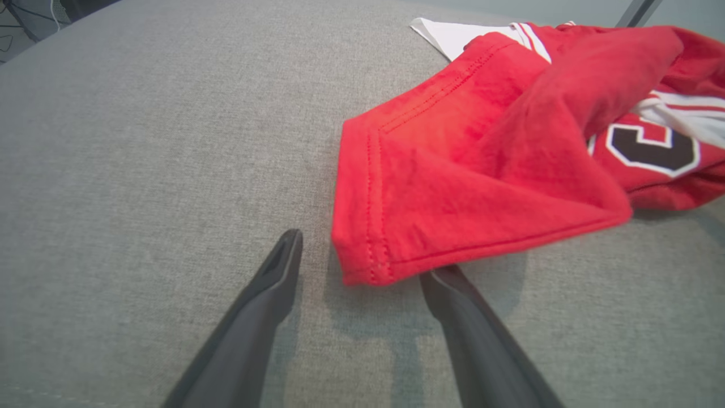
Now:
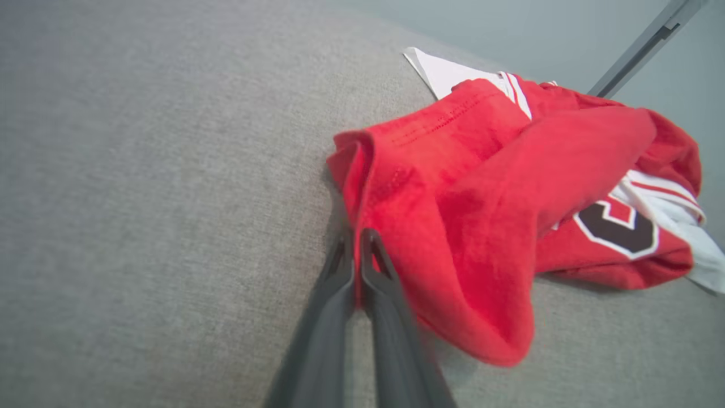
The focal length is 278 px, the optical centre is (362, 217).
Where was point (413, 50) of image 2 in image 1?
[420, 20]
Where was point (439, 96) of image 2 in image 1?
[452, 58]
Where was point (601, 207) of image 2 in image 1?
[634, 132]
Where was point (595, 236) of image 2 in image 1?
[630, 160]
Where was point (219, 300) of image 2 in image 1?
hidden
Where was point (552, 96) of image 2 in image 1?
[571, 36]
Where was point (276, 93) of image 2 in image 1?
[300, 87]
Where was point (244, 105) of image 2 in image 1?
[275, 103]
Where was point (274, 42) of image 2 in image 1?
[289, 42]
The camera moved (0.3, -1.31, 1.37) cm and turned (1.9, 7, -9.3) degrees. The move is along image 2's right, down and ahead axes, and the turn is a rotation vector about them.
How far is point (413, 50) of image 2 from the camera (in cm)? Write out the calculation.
In image 1: (420, 20)
Lens distortion: small
Without the rotation = (420, 20) rotated by (-1.9, -7, 9.3) degrees = (413, 47)
Shift in y = 47 - 50 = -3 px, too small to triangulate
Estimated depth ~ 27.0 cm
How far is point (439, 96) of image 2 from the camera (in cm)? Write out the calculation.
In image 1: (452, 58)
Lens distortion: small
Without the rotation = (452, 58) rotated by (-1.9, -7, 9.3) degrees = (437, 88)
Shift in y = 88 - 96 = -8 px, too small to triangulate
Estimated depth ~ 22.4 cm
